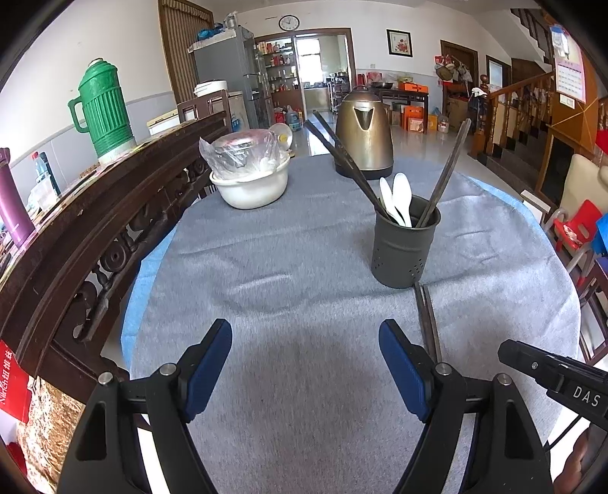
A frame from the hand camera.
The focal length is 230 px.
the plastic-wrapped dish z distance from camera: 41.8 cm
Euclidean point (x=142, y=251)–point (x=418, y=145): 327.0 cm
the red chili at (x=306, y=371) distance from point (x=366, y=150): no red chili in this image
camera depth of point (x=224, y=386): 21.9 cm
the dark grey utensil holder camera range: 23.9 cm
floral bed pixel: no floral bed visible
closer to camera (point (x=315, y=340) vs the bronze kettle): point (x=315, y=340)
